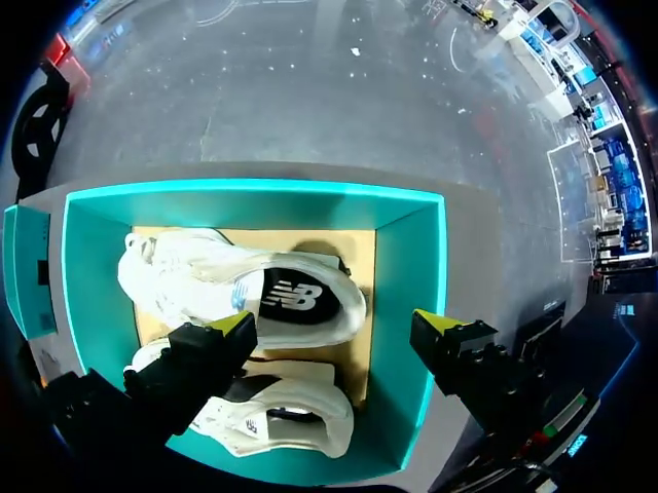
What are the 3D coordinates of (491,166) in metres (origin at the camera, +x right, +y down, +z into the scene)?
(1.230, -0.544, 1.309)

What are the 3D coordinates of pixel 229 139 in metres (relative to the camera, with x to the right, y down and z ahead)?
(-0.566, -0.532, 1.007)

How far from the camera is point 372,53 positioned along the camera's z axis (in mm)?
1239

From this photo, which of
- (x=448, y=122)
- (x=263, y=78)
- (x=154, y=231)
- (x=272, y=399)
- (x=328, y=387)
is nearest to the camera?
(x=272, y=399)

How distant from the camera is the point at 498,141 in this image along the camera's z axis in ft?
4.506

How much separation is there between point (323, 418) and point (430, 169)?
4.340 ft

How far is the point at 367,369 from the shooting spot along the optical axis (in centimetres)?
27.1

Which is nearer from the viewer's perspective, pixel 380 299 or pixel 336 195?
pixel 336 195

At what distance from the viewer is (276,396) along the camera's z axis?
163 millimetres

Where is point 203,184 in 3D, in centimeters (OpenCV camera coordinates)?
(-8.6, -3.5, 12.2)

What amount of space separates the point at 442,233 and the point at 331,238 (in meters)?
0.147

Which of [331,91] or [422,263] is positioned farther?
[331,91]

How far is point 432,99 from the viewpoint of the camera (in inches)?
50.12

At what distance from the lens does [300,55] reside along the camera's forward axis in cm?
113.5

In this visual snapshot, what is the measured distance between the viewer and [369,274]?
0.275m

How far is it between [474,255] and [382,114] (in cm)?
115.9

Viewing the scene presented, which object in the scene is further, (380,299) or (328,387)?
(380,299)

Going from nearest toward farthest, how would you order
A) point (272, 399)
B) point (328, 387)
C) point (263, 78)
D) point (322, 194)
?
point (322, 194), point (272, 399), point (328, 387), point (263, 78)

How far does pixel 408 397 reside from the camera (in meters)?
0.161

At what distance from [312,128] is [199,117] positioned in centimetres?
69.9

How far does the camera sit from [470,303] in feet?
1.040

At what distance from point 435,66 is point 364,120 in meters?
1.144

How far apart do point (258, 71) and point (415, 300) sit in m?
1.565
